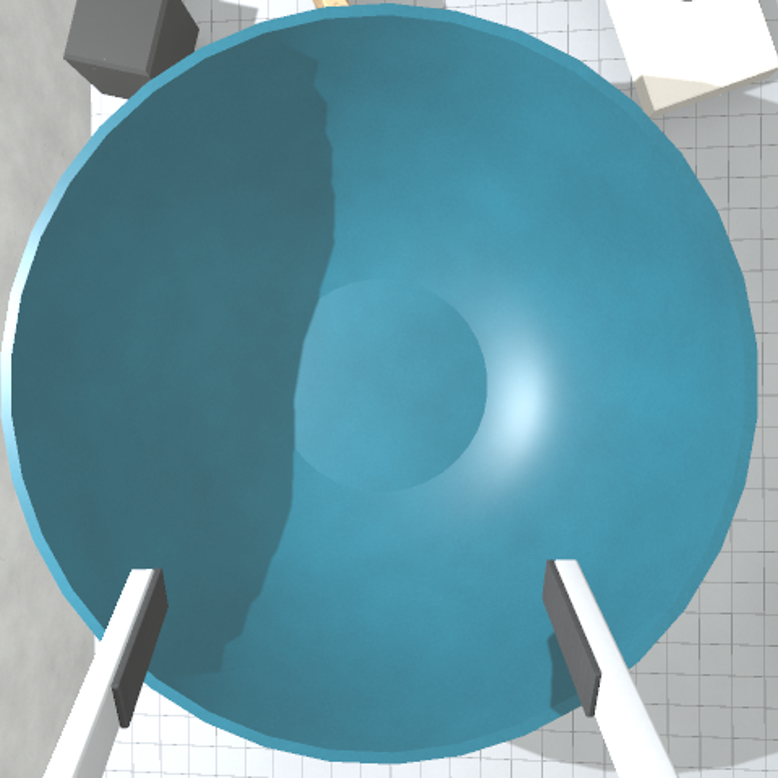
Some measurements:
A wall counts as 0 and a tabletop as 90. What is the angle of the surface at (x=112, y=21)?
90°

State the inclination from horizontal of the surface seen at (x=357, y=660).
62°

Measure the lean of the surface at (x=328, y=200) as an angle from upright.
47°

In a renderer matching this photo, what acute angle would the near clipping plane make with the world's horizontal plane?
3°

